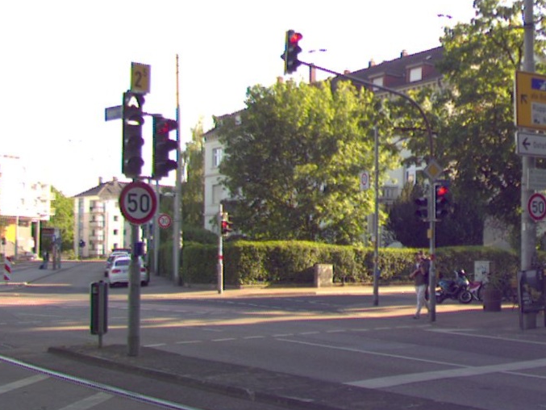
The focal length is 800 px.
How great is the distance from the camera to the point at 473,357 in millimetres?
11782

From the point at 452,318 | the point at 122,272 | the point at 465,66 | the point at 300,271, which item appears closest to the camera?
the point at 452,318

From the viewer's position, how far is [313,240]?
1657 inches

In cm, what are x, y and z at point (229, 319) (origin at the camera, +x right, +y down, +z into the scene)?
(-95, 263, 1937)

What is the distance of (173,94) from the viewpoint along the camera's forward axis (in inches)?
1546

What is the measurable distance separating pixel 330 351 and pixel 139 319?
7860 mm

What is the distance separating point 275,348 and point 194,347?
4.15 ft

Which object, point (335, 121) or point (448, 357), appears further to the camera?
point (335, 121)

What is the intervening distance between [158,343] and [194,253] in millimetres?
22585

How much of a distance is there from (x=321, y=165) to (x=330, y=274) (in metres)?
5.81

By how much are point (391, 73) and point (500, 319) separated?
4311 cm

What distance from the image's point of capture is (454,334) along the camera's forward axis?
1549cm

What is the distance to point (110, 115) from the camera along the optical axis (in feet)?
39.7

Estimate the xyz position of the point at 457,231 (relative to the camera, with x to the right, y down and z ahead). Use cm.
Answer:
(1133, 153, 4815)

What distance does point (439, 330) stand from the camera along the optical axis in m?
16.4

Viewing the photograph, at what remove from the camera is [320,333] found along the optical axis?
618 inches

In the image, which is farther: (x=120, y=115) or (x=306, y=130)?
(x=306, y=130)

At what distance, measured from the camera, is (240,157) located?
3976 cm

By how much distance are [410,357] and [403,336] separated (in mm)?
3103

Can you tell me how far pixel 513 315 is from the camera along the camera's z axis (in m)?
19.6

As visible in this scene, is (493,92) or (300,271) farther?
(300,271)

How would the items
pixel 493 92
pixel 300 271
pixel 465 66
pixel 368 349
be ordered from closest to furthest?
pixel 368 349 → pixel 493 92 → pixel 465 66 → pixel 300 271

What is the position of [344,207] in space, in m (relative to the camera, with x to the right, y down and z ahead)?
(3.55, 0.13, 38.84)
